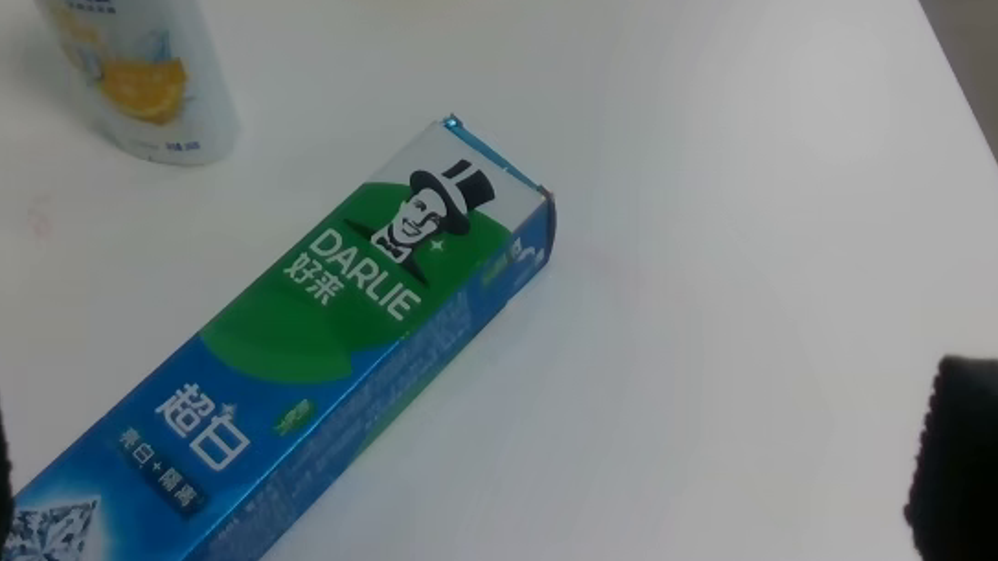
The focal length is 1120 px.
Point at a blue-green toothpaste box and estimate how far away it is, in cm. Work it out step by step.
Position in the image: (293, 398)
Opposite edges: (206, 324), (340, 473)
Span in the image = √((340 - 206)² + (473 - 324)²) = 200 px
Real span ≈ 6.9 cm
Depth = focal length · real span / span in the image = 1120 · 6.9 / 200 = 38.6 cm
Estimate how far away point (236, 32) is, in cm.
52.6
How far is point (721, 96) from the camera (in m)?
0.488
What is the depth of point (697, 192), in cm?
45.9
